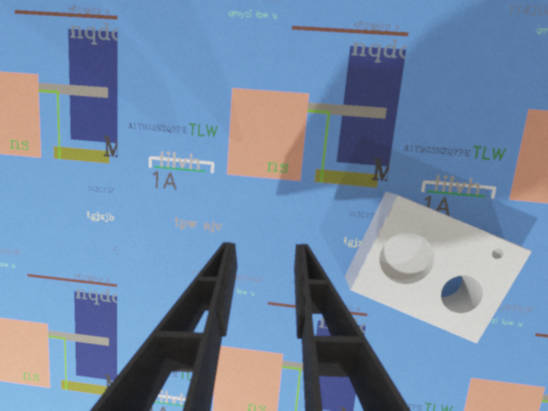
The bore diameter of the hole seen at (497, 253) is 0.6 centimeters.
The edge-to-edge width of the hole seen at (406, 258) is 2.9 centimeters.
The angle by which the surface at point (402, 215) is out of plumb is 90 deg.
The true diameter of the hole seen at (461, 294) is 2.2 centimeters.
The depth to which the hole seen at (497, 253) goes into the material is 0.3 centimeters.
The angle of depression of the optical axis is 81 deg.
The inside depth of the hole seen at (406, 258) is 0.6 centimeters.
